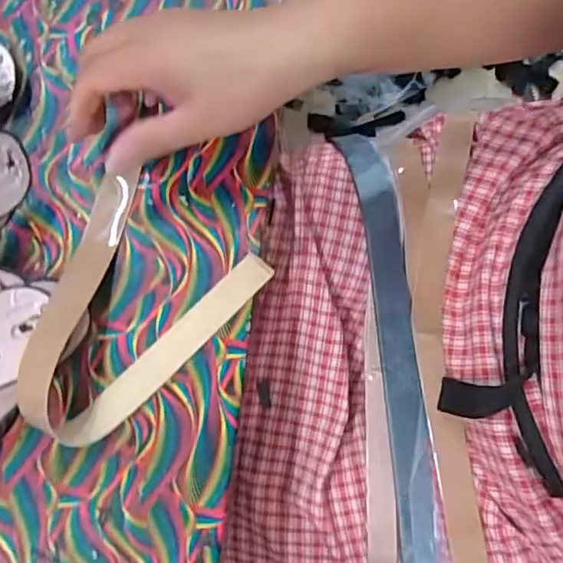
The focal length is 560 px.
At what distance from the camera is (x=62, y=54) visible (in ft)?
1.286

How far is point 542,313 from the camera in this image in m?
0.330

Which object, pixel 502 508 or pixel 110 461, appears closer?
pixel 110 461

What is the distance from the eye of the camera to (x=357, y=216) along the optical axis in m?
0.430

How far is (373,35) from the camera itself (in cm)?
30.4

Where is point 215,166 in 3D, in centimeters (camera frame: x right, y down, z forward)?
(-4.5, -7.7, 37.6)

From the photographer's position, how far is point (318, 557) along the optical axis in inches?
17.53

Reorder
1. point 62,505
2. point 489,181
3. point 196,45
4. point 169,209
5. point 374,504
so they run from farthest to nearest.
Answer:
point 374,504 > point 489,181 > point 169,209 > point 62,505 > point 196,45

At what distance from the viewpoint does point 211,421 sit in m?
0.341

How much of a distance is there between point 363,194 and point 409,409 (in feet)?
0.549

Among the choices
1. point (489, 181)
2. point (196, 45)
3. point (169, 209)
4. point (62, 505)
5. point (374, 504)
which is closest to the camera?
point (196, 45)

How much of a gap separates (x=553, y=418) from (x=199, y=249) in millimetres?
232

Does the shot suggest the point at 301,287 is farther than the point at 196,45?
Yes

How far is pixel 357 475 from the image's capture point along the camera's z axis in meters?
0.447

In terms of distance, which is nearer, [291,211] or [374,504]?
[291,211]

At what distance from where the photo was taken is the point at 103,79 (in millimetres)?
309

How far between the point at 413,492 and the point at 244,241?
8.97 inches

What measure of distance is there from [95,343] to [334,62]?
219mm

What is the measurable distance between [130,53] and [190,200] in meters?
0.099

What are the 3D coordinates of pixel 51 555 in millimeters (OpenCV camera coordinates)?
(-133, 159, 324)

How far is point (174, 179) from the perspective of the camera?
1.220ft

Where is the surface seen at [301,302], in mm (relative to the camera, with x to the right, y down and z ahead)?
(15, 16, 431)

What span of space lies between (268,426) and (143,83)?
0.910ft
